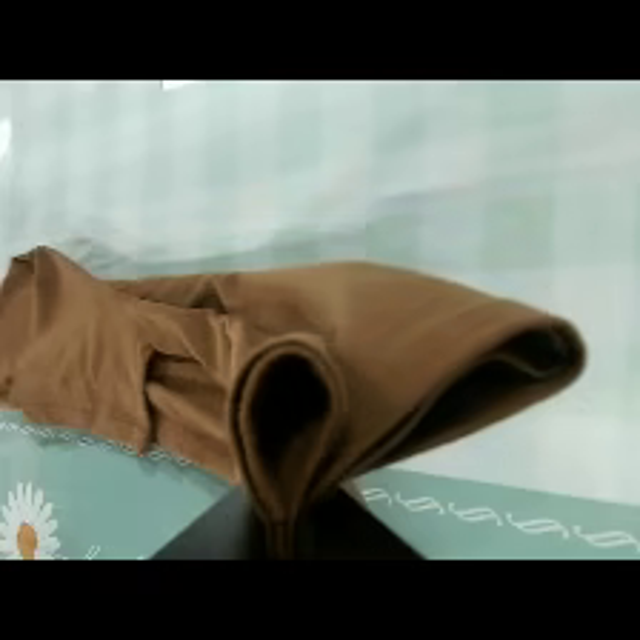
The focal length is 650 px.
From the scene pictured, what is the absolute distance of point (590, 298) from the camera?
33.4 cm

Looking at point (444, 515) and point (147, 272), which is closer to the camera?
point (444, 515)

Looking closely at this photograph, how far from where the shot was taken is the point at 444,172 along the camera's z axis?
384mm

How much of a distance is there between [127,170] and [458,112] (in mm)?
312

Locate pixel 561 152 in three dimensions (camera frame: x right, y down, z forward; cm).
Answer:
(14.7, -10.6, 34.2)

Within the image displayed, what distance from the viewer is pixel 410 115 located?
0.40 m

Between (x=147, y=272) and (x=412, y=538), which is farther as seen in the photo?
(x=147, y=272)

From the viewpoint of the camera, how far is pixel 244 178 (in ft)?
1.60

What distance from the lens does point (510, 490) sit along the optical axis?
0.36 meters

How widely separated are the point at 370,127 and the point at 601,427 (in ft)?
0.74

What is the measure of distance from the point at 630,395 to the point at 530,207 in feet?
0.36

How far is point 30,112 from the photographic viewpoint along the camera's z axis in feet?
2.24

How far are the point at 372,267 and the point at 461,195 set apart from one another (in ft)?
0.23

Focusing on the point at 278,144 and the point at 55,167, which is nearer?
the point at 278,144

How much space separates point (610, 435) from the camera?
0.33 metres

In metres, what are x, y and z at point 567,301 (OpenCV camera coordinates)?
(0.150, -0.028, 0.341)

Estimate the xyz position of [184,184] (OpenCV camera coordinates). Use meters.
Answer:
(-0.076, -0.139, 0.529)

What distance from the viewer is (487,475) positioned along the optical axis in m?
0.37

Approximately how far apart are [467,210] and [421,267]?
42 millimetres

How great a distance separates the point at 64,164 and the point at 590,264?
1.644 feet

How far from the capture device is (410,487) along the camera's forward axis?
0.40 m
